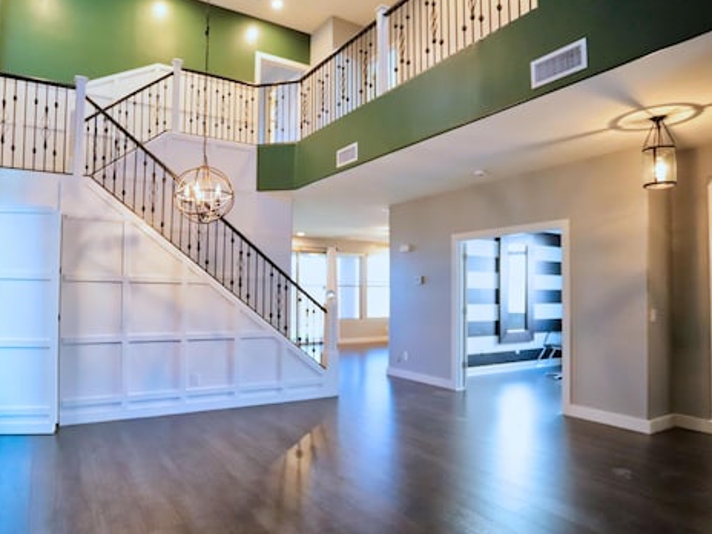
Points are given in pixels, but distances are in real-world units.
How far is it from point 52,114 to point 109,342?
4236mm

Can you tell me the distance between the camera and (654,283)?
493 centimetres

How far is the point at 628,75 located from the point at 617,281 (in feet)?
7.91

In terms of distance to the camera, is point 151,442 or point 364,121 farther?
point 364,121

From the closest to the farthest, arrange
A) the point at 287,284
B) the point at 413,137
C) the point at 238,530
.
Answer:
the point at 238,530 < the point at 413,137 < the point at 287,284

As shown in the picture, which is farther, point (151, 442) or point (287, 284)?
point (287, 284)

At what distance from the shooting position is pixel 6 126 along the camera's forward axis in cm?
624

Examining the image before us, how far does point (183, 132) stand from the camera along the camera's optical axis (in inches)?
252

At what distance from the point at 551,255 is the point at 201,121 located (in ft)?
22.7

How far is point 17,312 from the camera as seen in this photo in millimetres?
3996

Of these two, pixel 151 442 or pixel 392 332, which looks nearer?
pixel 151 442

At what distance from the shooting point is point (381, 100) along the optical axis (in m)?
4.99

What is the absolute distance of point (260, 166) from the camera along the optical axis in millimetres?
6714

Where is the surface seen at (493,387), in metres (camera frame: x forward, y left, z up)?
(6.80, -1.94, -1.74)

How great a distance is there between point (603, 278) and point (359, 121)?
10.2 feet

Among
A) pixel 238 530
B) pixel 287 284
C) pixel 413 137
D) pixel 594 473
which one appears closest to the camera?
pixel 238 530

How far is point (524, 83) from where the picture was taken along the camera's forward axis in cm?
364

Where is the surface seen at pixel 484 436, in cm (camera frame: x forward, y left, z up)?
(443, -119, -160)

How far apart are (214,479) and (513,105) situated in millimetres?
3574

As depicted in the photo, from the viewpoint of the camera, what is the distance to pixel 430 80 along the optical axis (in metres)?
4.42

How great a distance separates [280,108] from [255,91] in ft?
2.16

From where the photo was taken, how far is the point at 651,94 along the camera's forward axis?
3.60 meters

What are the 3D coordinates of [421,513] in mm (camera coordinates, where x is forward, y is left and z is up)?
(2774, -384, -1486)
